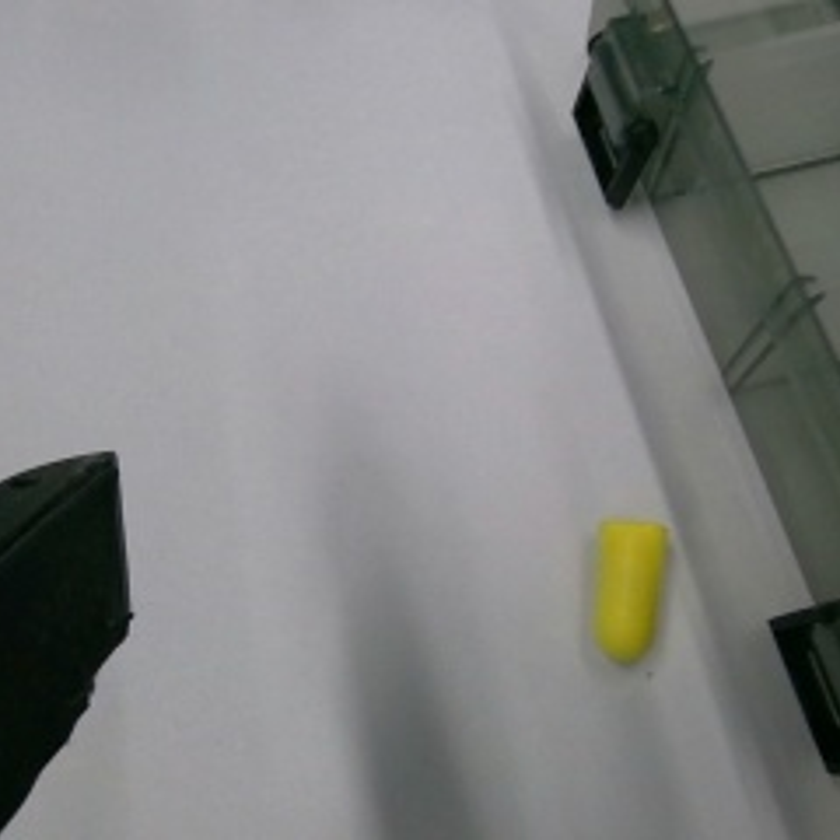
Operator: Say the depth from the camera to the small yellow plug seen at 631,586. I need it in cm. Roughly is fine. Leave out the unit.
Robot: 14
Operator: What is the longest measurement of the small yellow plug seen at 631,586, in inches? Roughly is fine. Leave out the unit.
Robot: 1
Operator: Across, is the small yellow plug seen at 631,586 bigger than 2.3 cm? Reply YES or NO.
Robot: NO.
